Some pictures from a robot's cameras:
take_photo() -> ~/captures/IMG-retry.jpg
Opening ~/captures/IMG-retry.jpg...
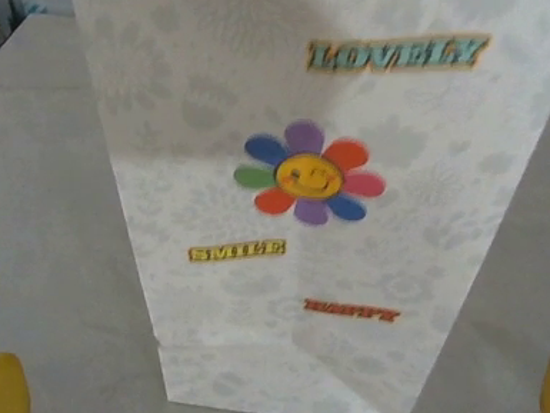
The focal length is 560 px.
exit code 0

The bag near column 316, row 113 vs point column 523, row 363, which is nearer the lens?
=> the bag near column 316, row 113
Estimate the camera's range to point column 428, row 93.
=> 127 millimetres
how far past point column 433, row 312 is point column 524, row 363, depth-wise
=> 96 millimetres
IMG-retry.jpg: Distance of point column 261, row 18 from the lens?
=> 119 millimetres
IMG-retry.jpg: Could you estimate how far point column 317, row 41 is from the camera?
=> 121 millimetres
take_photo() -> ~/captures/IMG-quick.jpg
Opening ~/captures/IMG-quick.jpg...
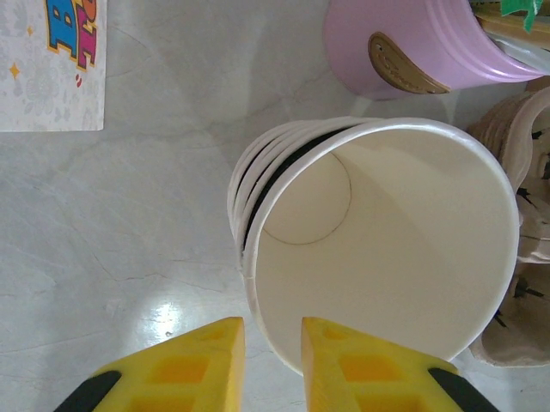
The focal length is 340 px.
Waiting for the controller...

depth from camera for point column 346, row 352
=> 70 millimetres
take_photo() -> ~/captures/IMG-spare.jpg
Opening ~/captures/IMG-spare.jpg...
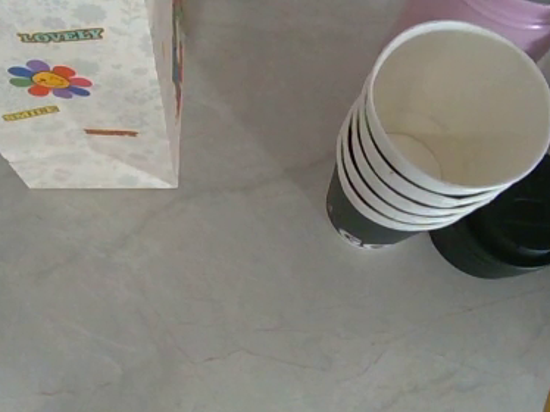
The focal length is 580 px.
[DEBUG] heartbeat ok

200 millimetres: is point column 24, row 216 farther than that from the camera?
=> yes
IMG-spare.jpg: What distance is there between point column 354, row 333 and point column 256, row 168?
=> 141 millimetres
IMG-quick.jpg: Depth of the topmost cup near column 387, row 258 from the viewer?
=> 164 millimetres
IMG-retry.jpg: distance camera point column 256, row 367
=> 236 millimetres
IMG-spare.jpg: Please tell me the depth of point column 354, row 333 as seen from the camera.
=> 412 millimetres
